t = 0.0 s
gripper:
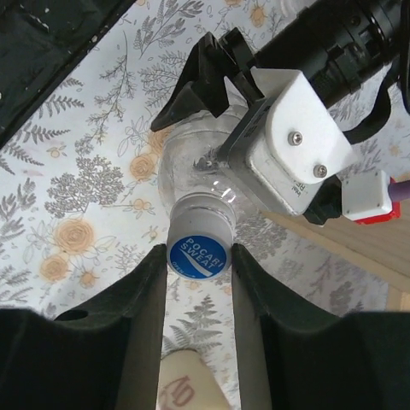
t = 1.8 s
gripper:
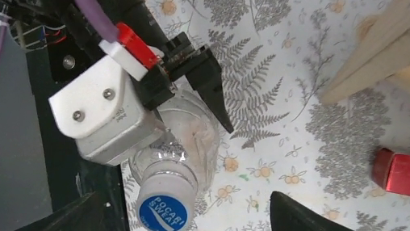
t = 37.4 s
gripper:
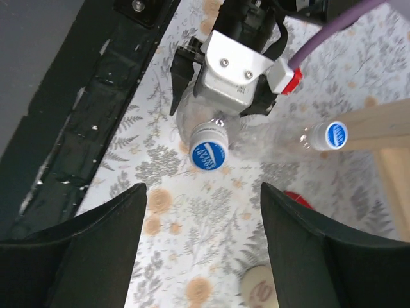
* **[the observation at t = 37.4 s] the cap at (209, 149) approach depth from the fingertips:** 40 millimetres
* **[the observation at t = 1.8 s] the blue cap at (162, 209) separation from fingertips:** 15 millimetres
